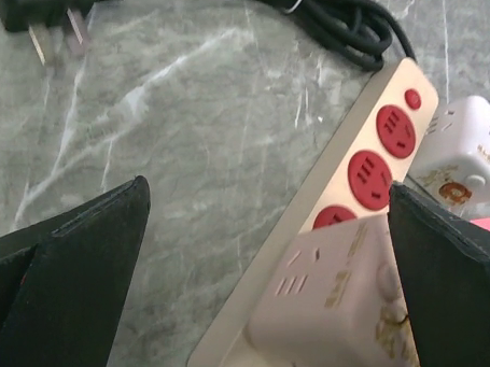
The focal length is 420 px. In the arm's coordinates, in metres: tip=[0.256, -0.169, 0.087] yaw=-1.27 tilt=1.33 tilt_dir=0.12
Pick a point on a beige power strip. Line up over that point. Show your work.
Beige power strip: at (369, 152)
Where the gripper would land: (180, 223)
Error right in the image ≈ 0.101 m
Error up in the image ≈ 0.050 m
Image right, in the arm's axes = (cos(yaw), sin(yaw)) = (cos(-1.27), sin(-1.27)) = (0.296, -0.955)
Image up, in the arm's axes = (-sin(yaw), cos(yaw)) = (0.955, 0.296)
Move = error right * image right + error up * image up = 0.101 * (0.296, -0.955) + 0.050 * (0.955, 0.296) = (0.078, -0.082) m
New position = tip + move = (0.256, -0.169) + (0.078, -0.082) = (0.334, -0.251) m
Distance to move = sqrt(0.078^2 + (-0.082)^2) = 0.113 m
Lined up before the move (within 0.02 m)? 0.113 >= 0.02, so no
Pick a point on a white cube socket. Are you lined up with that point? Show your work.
White cube socket: at (463, 165)
Where the gripper would land: (180, 223)
Error right in the image ≈ 0.172 m
Error up in the image ≈ 0.052 m
Image right, in the arm's axes = (cos(yaw), sin(yaw)) = (cos(-1.27), sin(-1.27)) = (0.296, -0.955)
Image up, in the arm's axes = (-sin(yaw), cos(yaw)) = (0.955, 0.296)
Move = error right * image right + error up * image up = 0.172 * (0.296, -0.955) + 0.052 * (0.955, 0.296) = (0.101, -0.149) m
New position = tip + move = (0.256, -0.169) + (0.101, -0.149) = (0.357, -0.318) m
Distance to move = sqrt(0.101^2 + (-0.149)^2) = 0.180 m
Lined up (within 0.02 m)? 0.180 >= 0.02, so no
